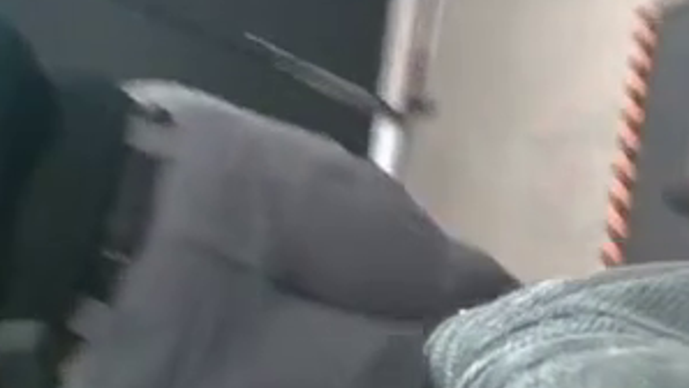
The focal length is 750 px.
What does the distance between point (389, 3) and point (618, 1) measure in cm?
95.1

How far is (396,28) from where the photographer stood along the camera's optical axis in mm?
2741

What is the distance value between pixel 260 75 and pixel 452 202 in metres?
0.723

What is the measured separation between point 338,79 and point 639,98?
2081 millimetres

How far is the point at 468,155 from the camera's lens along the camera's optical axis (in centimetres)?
237.5

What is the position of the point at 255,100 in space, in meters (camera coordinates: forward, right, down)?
(2.371, -0.276, -0.288)

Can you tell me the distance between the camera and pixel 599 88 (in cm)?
195.7

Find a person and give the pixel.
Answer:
[160,275]

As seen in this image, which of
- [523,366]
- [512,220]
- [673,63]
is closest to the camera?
[523,366]

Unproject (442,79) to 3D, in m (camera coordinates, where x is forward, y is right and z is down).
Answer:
(2.645, 0.345, -0.396)

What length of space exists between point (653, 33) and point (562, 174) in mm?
1486

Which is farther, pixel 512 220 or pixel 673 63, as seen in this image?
pixel 512 220

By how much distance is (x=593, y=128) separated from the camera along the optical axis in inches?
76.11

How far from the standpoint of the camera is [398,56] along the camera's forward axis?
2723 mm

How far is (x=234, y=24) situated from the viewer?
236.3 centimetres

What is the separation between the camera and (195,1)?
2.292m

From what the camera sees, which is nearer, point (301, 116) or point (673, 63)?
point (673, 63)

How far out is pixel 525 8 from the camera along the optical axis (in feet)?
7.766
